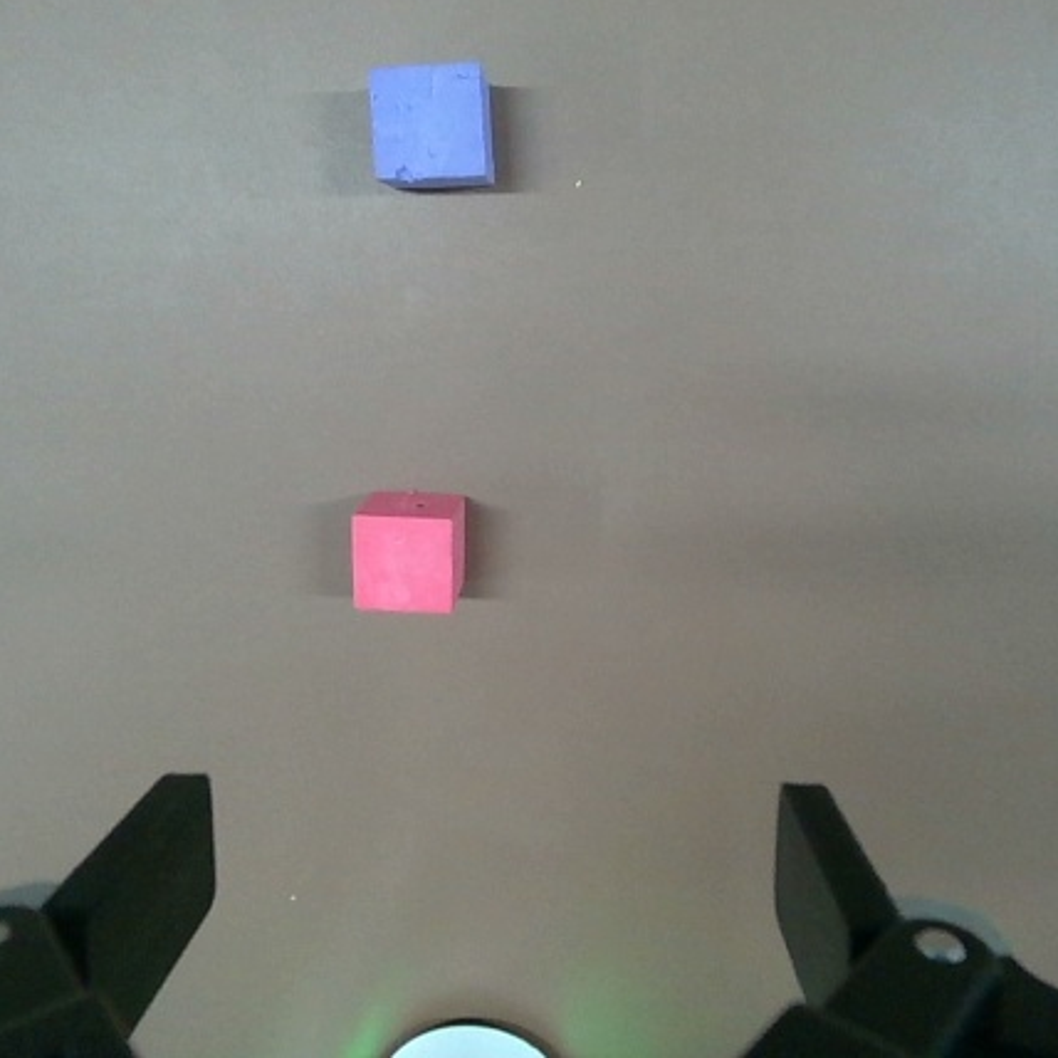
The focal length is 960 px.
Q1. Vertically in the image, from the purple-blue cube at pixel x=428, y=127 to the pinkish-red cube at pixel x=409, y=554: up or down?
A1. Down

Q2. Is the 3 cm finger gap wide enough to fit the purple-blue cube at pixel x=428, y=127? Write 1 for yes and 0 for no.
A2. 0

